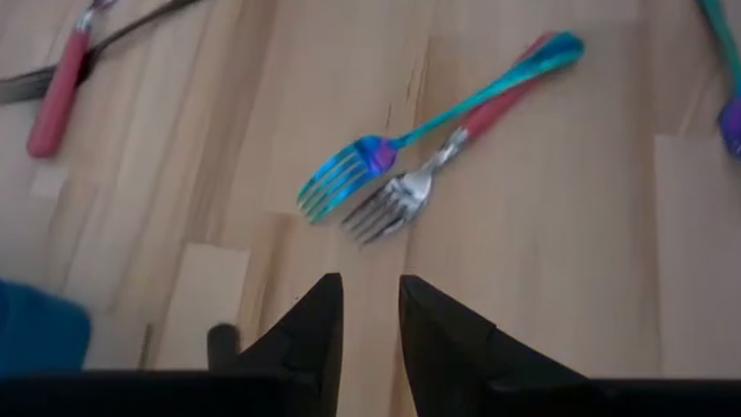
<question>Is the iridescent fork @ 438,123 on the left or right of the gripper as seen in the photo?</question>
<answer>right</answer>
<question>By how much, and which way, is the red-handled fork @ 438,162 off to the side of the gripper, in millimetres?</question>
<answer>right 47</answer>
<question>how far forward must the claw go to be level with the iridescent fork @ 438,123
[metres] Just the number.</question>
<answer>0.166</answer>
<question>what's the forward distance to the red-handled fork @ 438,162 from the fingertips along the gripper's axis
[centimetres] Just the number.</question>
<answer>15.8</answer>
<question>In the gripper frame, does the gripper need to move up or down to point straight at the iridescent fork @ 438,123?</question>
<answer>up</answer>
